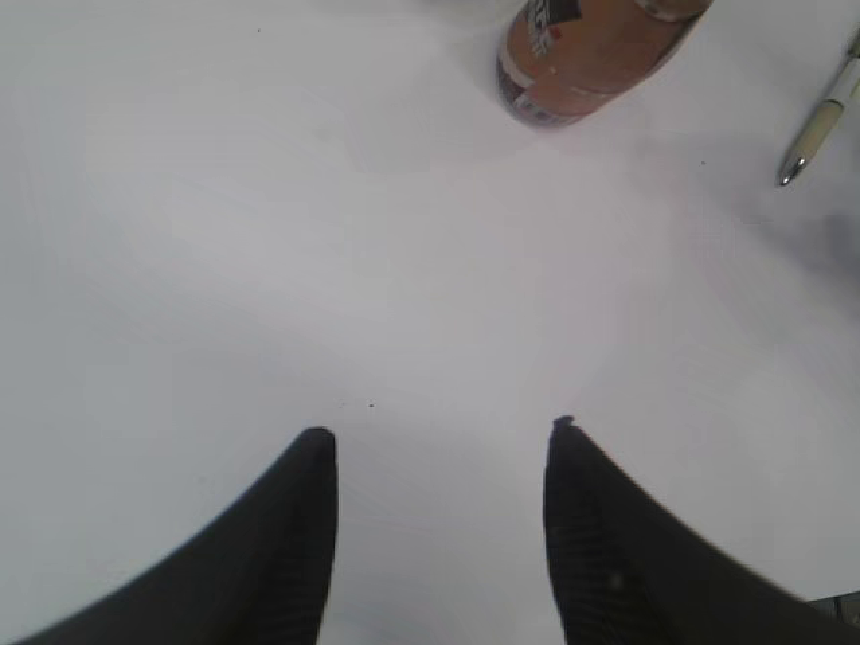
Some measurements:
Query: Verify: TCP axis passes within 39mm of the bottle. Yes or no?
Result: no
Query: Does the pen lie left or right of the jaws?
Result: right
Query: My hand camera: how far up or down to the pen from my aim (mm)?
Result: up by 51mm
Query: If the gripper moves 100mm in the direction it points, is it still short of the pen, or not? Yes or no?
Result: yes
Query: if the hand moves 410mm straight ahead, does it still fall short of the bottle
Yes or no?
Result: no
